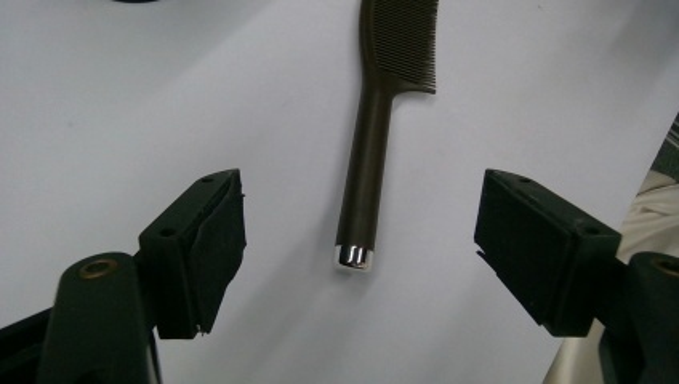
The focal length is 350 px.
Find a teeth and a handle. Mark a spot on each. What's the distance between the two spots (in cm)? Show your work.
Teeth: at (404, 18), depth ~ 22.2 cm
Handle: at (357, 229), depth ~ 16.3 cm
Offset in the image plane ~ 13.3 cm
Depth offset = 22.2 - 16.3 = 5.9 cm
Straight-line distance = sqrt(offset in the image plane**2 + depth offset**2) = sqrt(13.3**2 + 5.9**2) = 14.5 cm
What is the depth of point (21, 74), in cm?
18.2
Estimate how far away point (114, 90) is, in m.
0.187
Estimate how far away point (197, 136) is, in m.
0.186
